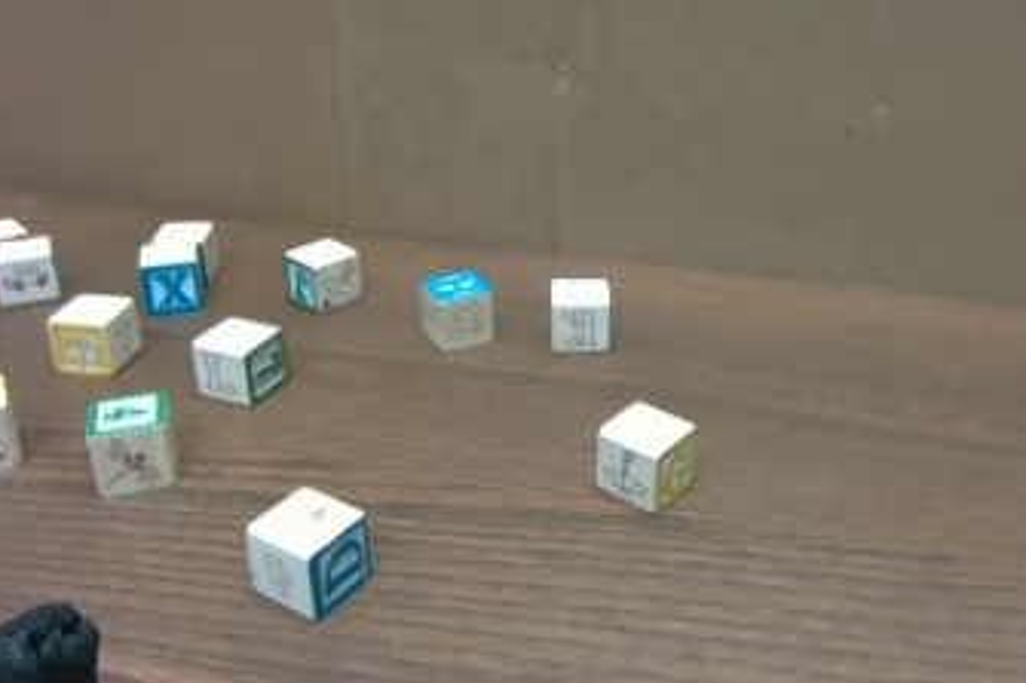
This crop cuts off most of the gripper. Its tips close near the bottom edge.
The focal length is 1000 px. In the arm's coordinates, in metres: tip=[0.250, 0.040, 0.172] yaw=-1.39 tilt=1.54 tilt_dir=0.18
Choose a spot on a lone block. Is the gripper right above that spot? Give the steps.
Lone block: at (307, 555)
Spot straight below the gripper: below the picture
Offset right in the picture ≈ -0.101 m
Offset up in the picture ≈ 0.192 m
Picture right, in the arm's axes = (cos(yaw), sin(yaw)) = (cos(-1.39), sin(-1.39)) = (0.180, -0.984)
Picture up, in the arm's axes = (-sin(yaw), cos(yaw)) = (0.984, 0.180)
Move = offset right × picture right + offset up × picture up = -0.101 × (0.180, -0.984) + 0.192 × (0.984, 0.180) = (0.171, 0.134) m
New position = tip + move = (0.250, 0.040) + (0.171, 0.134) = (0.421, 0.174) m
Distance to move = √(0.171² + 0.134²) = 0.217 m
Lined up (within 0.02 m)? 0.217 ≥ 0.02, so no
